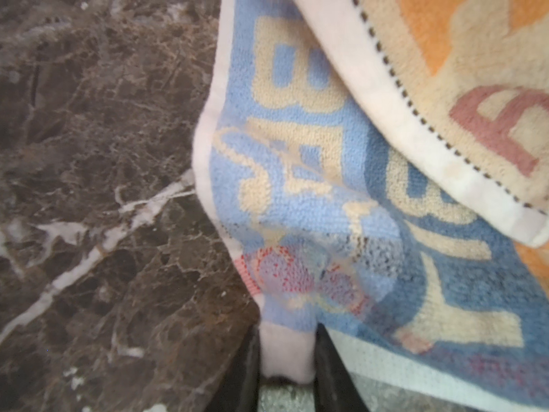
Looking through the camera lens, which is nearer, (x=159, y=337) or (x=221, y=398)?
(x=221, y=398)

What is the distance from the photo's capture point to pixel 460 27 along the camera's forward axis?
0.274ft

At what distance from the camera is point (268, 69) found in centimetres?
9.8

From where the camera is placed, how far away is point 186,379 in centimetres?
10.1

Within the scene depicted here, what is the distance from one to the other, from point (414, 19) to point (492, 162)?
59mm

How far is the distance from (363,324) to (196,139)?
100 mm

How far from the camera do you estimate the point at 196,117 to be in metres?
0.101

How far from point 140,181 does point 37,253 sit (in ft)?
0.172

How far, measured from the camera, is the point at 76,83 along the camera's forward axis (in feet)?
0.338

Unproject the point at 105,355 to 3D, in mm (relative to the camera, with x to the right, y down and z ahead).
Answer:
(-72, 60, 102)

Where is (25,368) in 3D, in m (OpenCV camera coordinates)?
(-0.106, 0.065, 0.103)

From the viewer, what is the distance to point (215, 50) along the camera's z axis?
0.101 meters

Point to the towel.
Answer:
(320, 221)

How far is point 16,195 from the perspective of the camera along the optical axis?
0.104 m

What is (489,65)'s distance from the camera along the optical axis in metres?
0.085

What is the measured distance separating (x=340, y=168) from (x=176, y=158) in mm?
70
